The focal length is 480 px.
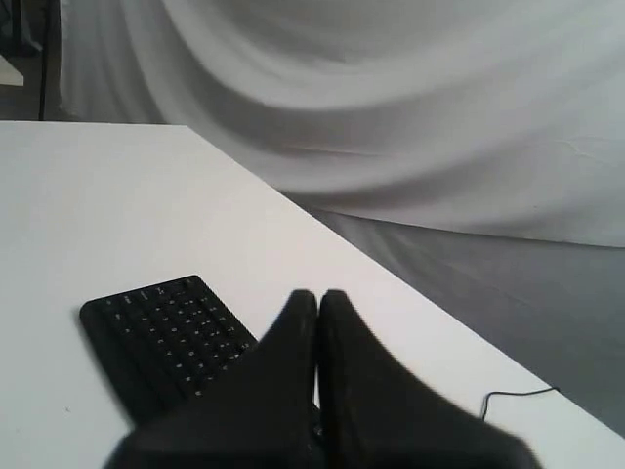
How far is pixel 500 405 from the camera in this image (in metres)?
0.585

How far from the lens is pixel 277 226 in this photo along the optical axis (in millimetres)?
836

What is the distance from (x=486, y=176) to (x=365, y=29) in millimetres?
499

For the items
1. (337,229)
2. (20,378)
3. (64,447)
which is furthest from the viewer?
(337,229)

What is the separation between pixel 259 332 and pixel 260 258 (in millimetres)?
168

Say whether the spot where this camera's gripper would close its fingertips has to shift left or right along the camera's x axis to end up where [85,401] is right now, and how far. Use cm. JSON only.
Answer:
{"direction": "left", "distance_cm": 20.3}

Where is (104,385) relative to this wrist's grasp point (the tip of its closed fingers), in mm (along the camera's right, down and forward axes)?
(-195, 125, 332)

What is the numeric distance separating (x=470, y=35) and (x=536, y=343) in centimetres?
75.0

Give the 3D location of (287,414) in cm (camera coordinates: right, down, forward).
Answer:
(-0.3, 2.6, 6.2)

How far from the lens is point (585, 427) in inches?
23.27

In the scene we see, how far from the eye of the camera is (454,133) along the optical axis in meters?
1.195

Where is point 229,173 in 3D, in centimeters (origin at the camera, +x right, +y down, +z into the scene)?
(-16.8, -8.5, 99.0)

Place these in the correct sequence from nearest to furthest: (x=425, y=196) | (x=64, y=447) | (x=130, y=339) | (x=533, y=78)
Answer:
(x=64, y=447)
(x=130, y=339)
(x=533, y=78)
(x=425, y=196)

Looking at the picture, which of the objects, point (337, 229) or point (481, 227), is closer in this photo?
point (481, 227)

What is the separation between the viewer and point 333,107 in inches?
54.71

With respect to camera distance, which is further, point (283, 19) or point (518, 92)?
point (283, 19)

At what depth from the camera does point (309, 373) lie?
0.078 metres

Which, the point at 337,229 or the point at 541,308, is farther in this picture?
the point at 337,229

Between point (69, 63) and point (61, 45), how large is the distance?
10.4cm

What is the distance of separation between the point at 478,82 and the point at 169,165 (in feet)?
2.386

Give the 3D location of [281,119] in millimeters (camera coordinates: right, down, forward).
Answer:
(-95, -299, 1516)

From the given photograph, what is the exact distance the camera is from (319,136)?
56.80 inches

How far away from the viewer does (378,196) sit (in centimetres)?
136.8

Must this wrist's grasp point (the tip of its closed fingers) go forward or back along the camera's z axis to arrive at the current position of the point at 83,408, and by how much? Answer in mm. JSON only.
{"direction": "forward", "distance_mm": 304}

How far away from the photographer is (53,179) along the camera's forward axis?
2.510 ft

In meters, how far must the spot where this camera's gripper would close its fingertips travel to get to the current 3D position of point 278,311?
0.512

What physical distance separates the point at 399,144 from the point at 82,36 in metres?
1.569
